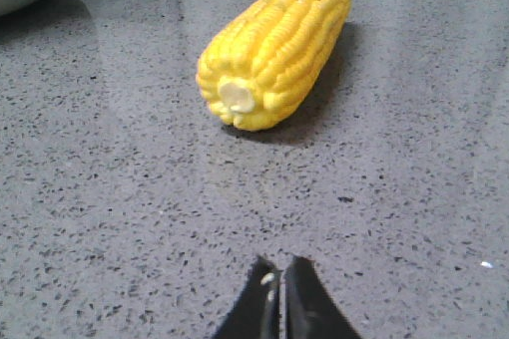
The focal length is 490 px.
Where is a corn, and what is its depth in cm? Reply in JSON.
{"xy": [274, 45], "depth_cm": 21.6}
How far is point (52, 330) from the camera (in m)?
0.149
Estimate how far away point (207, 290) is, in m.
0.162
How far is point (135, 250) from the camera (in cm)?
17.5
